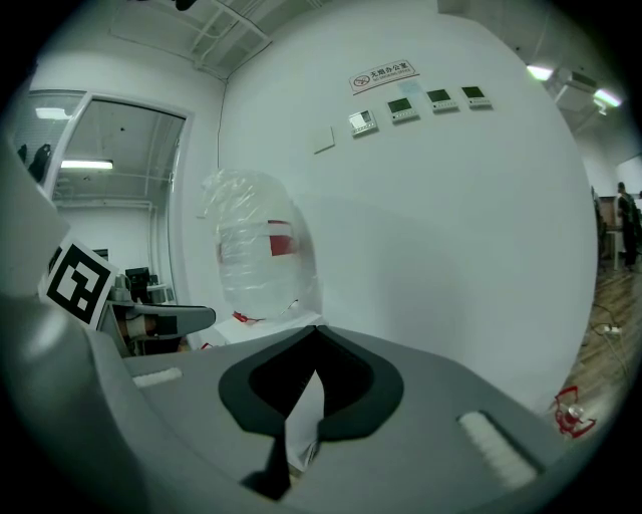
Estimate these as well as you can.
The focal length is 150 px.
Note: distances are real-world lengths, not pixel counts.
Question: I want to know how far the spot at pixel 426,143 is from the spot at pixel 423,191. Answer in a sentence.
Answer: A straight line from the spot at pixel 426,143 to the spot at pixel 423,191 would be 141 millimeters long.

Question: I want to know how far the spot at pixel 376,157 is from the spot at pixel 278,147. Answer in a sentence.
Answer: The actual distance between the spot at pixel 376,157 and the spot at pixel 278,147 is close to 428 millimeters.

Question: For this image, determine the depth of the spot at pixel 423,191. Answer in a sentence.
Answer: The estimated depth of the spot at pixel 423,191 from the camera is 330 millimeters.

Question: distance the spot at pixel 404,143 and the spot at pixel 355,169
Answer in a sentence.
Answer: The distance of the spot at pixel 404,143 from the spot at pixel 355,169 is about 161 millimeters.

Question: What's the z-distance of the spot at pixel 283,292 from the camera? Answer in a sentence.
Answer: The spot at pixel 283,292 has a depth from the camera of 405 millimeters.

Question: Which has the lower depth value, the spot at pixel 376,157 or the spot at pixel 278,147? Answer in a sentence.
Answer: Comparing the spot at pixel 376,157 and the spot at pixel 278,147, the smaller distance from the camera belongs to the spot at pixel 376,157.

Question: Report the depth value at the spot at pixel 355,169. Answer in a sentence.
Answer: The depth of the spot at pixel 355,169 is 416 millimeters.

